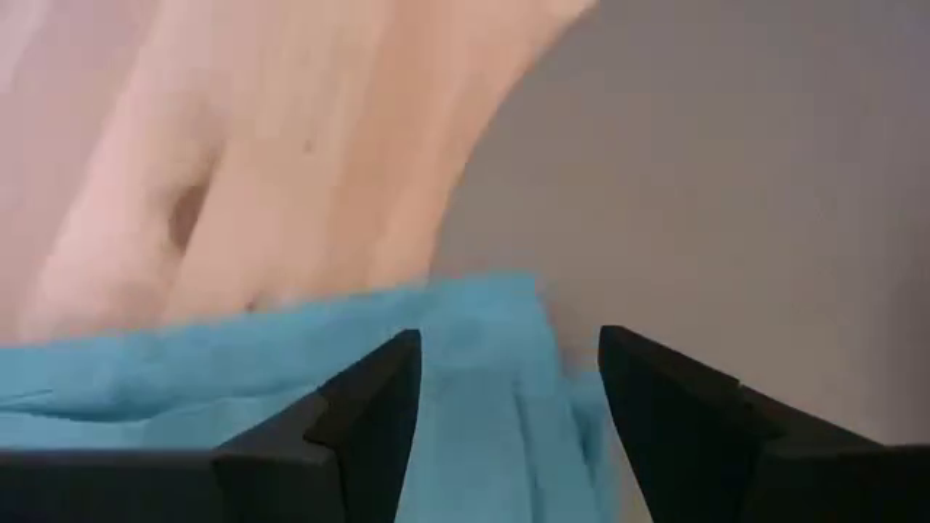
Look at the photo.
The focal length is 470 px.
pre-approach gripper alignment for the light blue cloth napkin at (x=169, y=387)	102 millimeters to the left, 28 millimeters down
the light blue cloth napkin depth along approach from fingertips	24 millimeters
